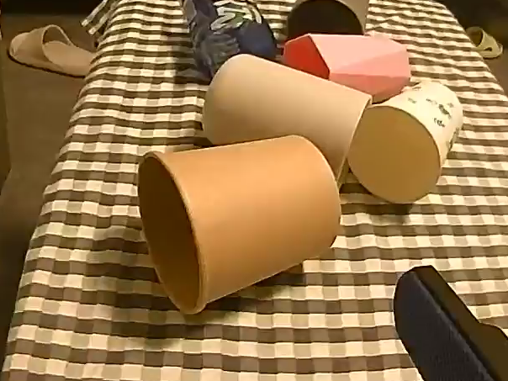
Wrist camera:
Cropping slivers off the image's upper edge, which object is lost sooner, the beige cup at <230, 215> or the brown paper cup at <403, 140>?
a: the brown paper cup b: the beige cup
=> a
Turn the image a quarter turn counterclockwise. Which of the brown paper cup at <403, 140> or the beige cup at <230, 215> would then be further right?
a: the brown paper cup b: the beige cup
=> b
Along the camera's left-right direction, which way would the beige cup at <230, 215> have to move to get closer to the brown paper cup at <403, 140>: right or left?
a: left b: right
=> b
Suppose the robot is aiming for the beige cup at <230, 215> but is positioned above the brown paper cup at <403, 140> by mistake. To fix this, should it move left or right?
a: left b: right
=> a
